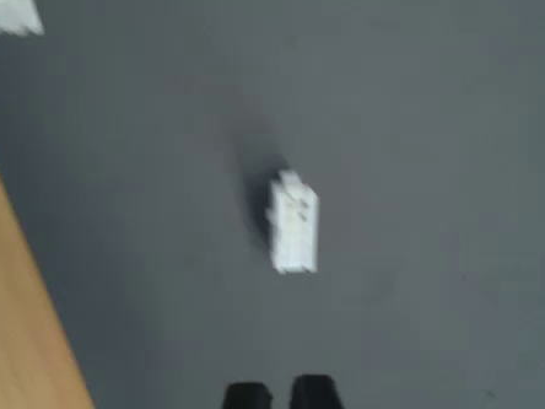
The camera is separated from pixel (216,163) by 239 mm.
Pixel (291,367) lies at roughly 260 mm from the camera.
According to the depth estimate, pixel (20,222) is 236 mm from the camera.
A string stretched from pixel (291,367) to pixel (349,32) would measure 115 mm.
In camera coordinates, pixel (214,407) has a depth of 260 mm.
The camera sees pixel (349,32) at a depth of 234 mm.
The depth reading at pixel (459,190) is 251 mm.
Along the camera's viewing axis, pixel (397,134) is 244 mm out.
